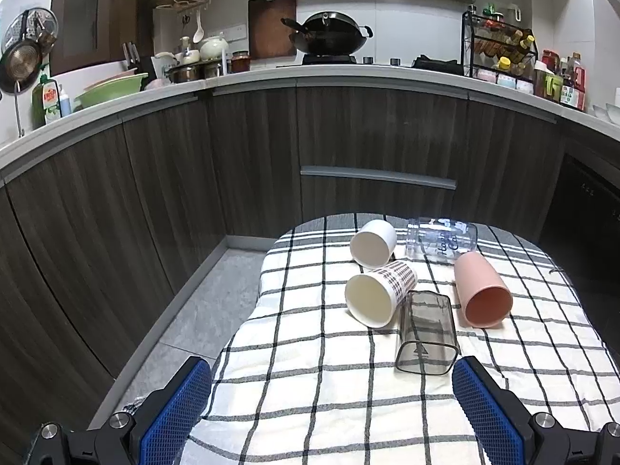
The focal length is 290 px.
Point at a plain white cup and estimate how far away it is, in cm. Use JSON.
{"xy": [373, 243], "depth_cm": 45.6}
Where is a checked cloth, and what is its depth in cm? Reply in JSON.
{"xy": [335, 429], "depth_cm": 26.7}
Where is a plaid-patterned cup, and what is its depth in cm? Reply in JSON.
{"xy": [378, 291], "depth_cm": 35.3}
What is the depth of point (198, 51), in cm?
114.2
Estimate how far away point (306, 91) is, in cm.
88.2
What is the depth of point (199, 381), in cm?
9.4
